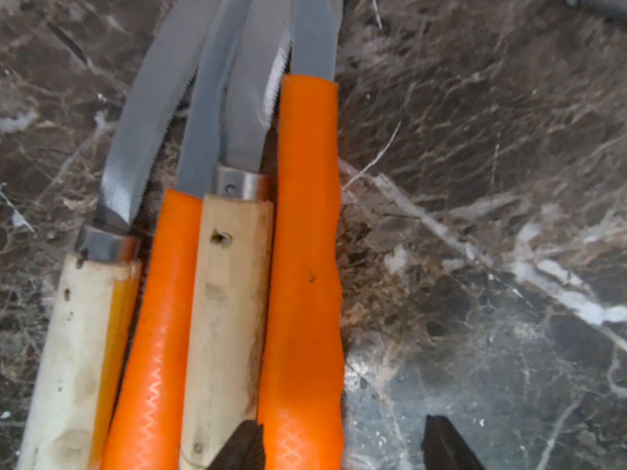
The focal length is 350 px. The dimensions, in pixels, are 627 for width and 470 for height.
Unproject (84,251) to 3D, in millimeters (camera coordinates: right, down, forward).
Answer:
(-70, 5, 113)

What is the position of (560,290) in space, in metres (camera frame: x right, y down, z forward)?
(0.081, 0.017, 0.105)

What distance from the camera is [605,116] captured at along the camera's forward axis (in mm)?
94

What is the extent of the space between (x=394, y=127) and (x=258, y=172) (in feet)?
0.144

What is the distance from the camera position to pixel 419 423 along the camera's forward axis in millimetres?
122

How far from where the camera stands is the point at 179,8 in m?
0.108

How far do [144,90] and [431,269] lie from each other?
105 millimetres

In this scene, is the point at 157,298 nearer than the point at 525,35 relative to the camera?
No

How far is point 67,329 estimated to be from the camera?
0.113 meters

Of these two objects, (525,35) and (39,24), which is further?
(39,24)

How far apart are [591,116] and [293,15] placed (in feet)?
0.300

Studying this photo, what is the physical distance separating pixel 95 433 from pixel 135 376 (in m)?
0.022

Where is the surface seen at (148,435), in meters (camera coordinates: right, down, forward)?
(-0.056, 0.065, 0.124)

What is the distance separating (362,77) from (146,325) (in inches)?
4.02

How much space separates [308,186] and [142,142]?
56 mm

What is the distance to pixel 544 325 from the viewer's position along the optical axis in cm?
10.8

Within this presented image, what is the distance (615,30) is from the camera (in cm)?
9.0

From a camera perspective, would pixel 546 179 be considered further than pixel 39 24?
No

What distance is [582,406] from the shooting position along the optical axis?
4.33 inches

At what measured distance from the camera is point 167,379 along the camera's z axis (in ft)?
0.398

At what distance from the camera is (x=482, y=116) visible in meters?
0.101
